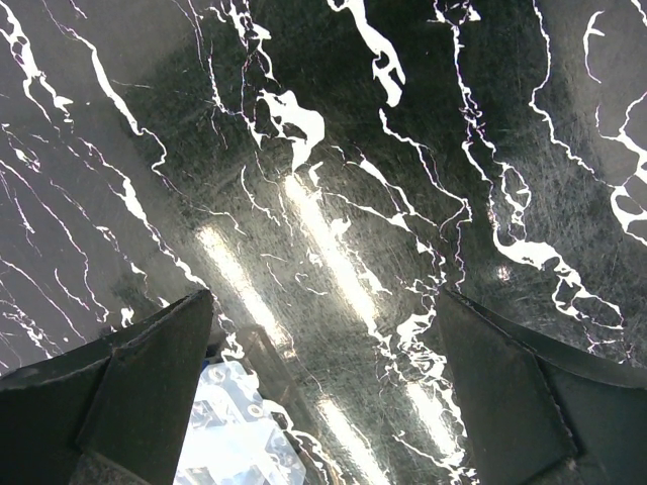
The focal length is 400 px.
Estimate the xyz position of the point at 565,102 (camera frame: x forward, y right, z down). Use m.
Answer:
(0.174, 0.106, -0.064)

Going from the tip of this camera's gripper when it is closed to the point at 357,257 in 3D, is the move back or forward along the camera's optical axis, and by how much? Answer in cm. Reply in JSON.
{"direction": "forward", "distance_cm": 8.4}

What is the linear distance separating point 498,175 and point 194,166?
0.17 m

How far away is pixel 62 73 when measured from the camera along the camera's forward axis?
8.94 inches

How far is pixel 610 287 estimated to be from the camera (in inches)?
8.07

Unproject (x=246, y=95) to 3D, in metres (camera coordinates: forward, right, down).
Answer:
(0.207, -0.043, -0.080)

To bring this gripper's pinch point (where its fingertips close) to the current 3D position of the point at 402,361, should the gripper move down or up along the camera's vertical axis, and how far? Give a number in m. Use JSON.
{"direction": "down", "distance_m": 0.056}

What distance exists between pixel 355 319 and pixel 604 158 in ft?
0.52

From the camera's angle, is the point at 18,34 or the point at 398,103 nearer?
the point at 398,103

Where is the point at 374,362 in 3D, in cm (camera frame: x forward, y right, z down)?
(26.6, 3.2, 7.8)

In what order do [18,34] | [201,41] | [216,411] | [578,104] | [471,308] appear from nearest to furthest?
[471,308]
[578,104]
[201,41]
[18,34]
[216,411]

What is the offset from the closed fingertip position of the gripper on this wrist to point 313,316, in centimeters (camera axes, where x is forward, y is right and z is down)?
(11.2, -0.7, 2.7)

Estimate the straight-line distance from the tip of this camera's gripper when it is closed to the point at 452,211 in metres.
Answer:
0.10

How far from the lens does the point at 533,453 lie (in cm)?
8.1

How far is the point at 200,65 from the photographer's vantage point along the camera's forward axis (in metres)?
0.21

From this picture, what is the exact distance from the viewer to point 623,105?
0.17 metres

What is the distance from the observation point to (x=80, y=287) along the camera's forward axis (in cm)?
30.4

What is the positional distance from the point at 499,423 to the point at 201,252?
210mm

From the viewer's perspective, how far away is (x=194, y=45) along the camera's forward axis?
0.663 feet

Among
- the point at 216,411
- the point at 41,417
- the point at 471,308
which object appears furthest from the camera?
the point at 216,411

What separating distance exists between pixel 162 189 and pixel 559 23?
223 mm

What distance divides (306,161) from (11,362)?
1.203ft

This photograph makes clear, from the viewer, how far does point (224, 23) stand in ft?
0.64

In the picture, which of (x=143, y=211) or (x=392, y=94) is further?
(x=143, y=211)

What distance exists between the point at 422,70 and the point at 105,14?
167mm

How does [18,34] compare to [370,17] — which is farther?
[18,34]

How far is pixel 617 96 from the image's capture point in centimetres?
16.8
